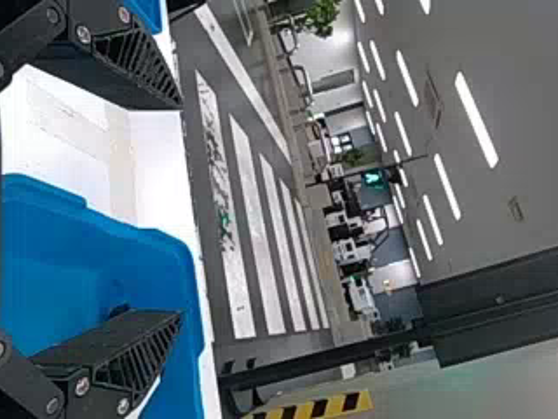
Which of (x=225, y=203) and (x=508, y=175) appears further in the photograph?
(x=508, y=175)

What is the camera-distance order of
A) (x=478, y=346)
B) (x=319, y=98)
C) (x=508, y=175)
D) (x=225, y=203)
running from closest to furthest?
(x=478, y=346), (x=225, y=203), (x=508, y=175), (x=319, y=98)

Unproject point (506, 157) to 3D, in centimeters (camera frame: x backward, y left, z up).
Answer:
(-392.3, -251.0, 57.0)

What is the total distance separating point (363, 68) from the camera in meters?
7.984

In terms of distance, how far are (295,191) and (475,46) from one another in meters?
3.729

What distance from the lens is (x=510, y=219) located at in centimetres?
421.0

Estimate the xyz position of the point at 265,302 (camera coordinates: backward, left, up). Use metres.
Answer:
(-3.455, 0.108, -0.843)

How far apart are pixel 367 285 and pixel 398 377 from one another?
6.907 m

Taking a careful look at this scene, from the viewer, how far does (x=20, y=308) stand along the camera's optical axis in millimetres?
316

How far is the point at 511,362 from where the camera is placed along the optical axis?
6.413 ft

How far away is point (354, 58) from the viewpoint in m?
7.962

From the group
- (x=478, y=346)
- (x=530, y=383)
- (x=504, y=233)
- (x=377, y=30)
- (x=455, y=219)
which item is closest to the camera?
(x=478, y=346)

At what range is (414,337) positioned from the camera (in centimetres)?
145.3

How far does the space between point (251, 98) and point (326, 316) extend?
376.9cm

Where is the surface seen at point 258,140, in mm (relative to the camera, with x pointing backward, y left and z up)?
(-5088, 252, 918)

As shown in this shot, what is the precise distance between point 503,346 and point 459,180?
472.9 cm

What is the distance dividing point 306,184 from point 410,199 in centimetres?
241.5

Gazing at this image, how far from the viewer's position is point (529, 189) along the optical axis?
11.818 ft

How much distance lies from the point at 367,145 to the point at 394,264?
9.579ft

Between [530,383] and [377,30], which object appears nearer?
[530,383]

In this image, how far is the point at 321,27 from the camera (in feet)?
26.178

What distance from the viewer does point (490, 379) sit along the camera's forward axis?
1950mm

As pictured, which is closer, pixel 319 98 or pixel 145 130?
pixel 145 130
